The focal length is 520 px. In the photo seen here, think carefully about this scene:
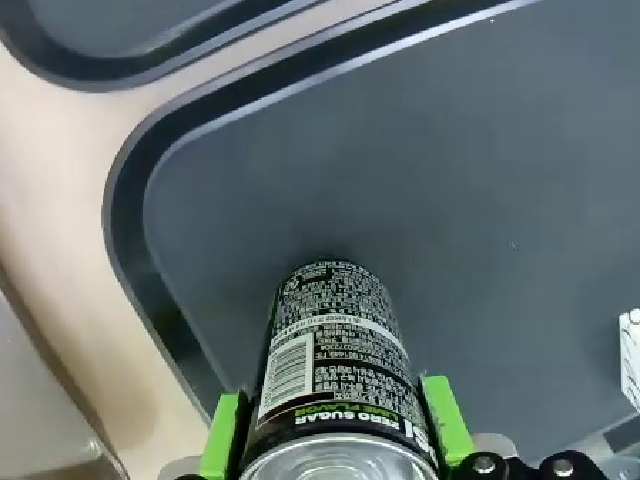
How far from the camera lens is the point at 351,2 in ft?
0.621

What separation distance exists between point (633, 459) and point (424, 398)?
0.486 meters

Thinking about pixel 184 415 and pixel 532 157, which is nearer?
pixel 532 157

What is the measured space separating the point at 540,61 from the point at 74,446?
310 mm

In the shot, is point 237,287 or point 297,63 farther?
point 237,287

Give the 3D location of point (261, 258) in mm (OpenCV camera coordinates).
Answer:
(-25, 8, 222)

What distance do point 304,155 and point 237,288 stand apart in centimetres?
6.6

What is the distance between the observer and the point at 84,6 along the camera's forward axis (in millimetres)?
184

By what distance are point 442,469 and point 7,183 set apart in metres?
0.216

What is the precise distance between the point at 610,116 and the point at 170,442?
0.897 feet

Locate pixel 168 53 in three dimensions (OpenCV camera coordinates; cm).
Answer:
(-5.9, -7.5, 19.2)

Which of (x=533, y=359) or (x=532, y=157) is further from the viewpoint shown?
(x=533, y=359)

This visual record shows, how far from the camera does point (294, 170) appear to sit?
0.688 ft

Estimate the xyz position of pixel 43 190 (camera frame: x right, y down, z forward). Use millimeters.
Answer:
(-125, -24, 211)

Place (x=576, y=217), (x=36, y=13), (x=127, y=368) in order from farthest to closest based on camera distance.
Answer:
(x=127, y=368), (x=576, y=217), (x=36, y=13)

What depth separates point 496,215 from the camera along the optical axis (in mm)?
217

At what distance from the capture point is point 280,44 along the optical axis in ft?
0.639

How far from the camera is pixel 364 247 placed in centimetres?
22.1

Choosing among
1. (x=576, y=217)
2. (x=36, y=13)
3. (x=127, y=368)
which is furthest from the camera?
(x=127, y=368)

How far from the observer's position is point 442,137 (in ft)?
0.676

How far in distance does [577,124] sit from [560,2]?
0.054 m

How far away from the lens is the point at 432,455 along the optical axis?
4.36 inches

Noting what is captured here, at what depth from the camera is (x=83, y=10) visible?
0.184 meters
